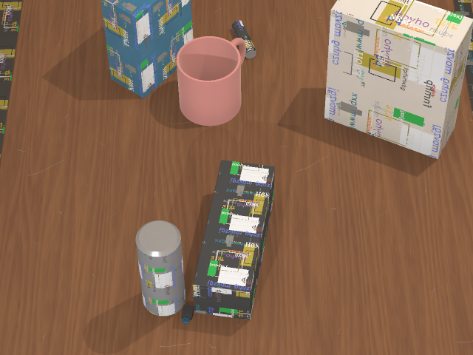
What's the distance to the spot at 155,225 from the camera position?
A) 0.28 meters
B) 0.49 meters
C) 0.86 meters
D) 1.51 meters
Answer: D
What's the straight distance from the plug near 187,313 over to the battery near 244,35?
A) 0.48 meters
B) 0.22 meters
Answer: A
how about the plug near 187,313, is it farther than 1 meter from the camera
A) Yes
B) No
Answer: A
In this photo, does the box near 397,70 lie less than 2 meters from the point the shot was taken from?
A) Yes
B) No
Answer: A
From the camera, how far is the battery near 244,35?
A) 0.90 meters
B) 0.43 meters
C) 3.90 meters
D) 1.87 meters
Answer: D
Along the viewing direction, how far away is the mug near 210,66?
A) 3.07 meters
B) 1.07 meters
C) 1.82 meters
D) 0.64 meters
Answer: C
Find the distance between the spot at 188,35 and the camera.
A) 1.17 meters
B) 1.83 meters
Answer: B
How far is the spot at 387,69 from where the picture was taken?
A) 3.56 meters
B) 1.66 meters
C) 2.43 meters
Answer: B
